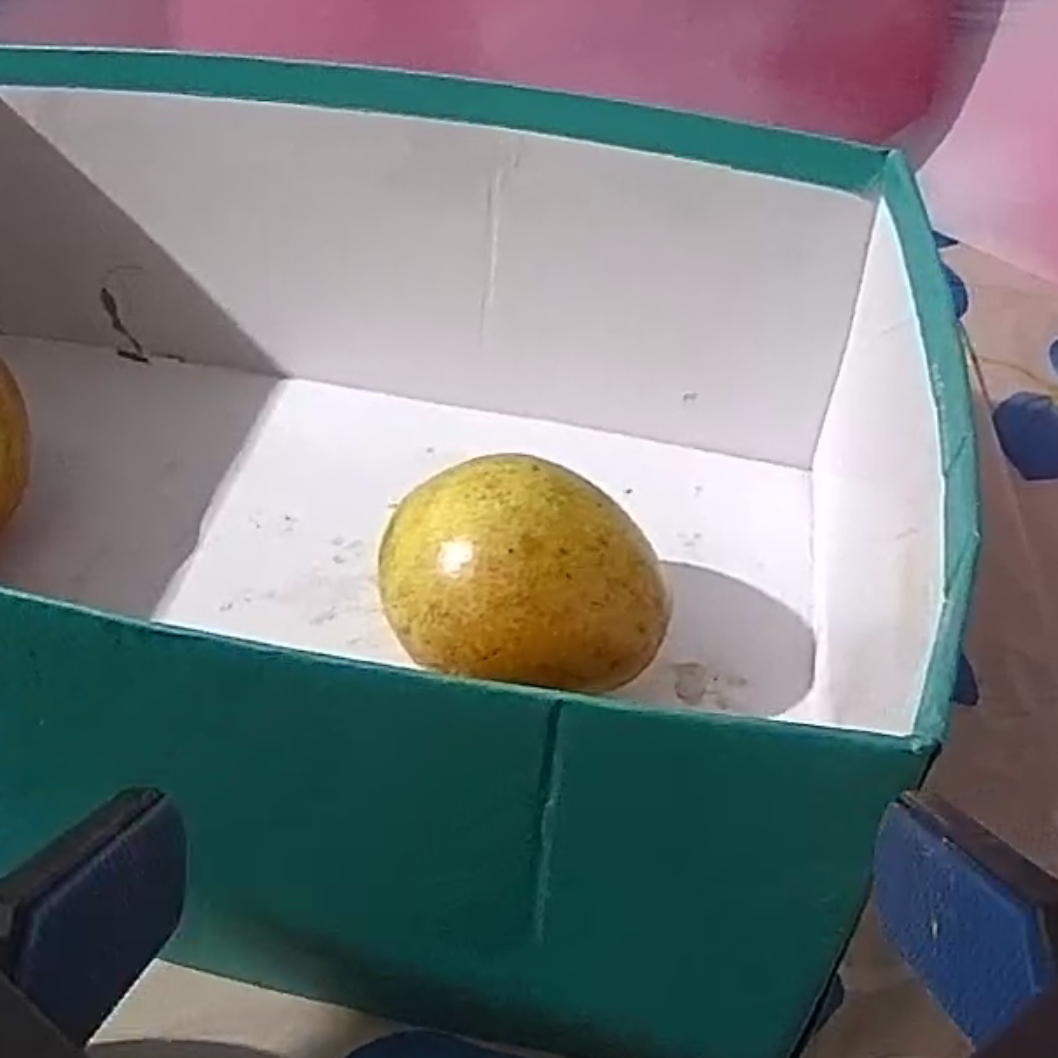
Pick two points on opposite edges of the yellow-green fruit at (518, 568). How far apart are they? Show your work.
Real size ≈ 6.5 cm
Edges: (380, 549), (666, 590)
Size in the image = √((666 − 380)² + (590 − 549)²) = 289 px
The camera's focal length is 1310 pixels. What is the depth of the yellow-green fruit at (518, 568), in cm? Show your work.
Depth = focal length × real size / size in the image = 1310 × 6.5 / 289 = 29.5 cm
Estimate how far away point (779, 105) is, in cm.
48.7
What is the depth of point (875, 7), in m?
0.458
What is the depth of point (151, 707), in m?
0.192
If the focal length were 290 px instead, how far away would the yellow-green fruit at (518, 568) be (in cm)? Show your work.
Depth = focal length × real size / size in the image = 290 × 6.5 / 289 = 6.5 cm
